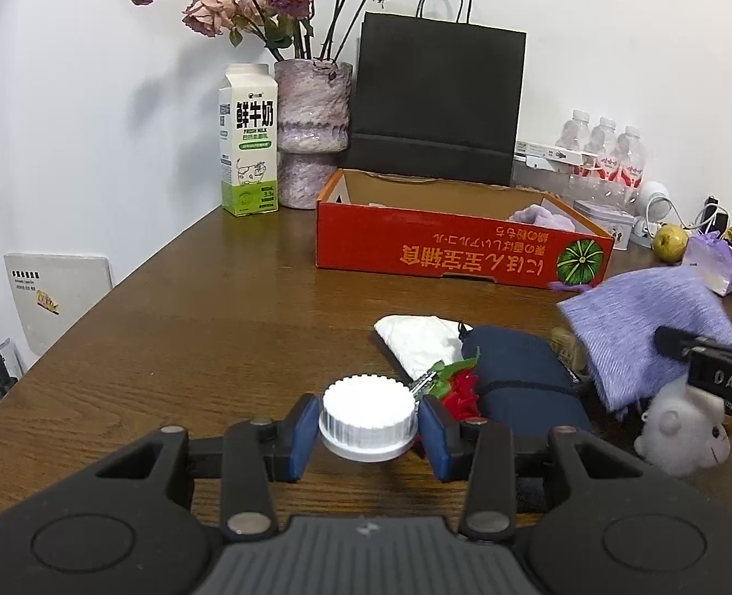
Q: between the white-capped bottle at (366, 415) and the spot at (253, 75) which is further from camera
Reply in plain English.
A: The spot at (253, 75), I'd say.
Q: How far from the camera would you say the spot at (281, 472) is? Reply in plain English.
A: The spot at (281, 472) sits about 96 mm away.
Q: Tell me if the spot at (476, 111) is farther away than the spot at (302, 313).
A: yep
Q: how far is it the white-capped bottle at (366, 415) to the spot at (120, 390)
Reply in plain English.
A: Looks like 184 mm.
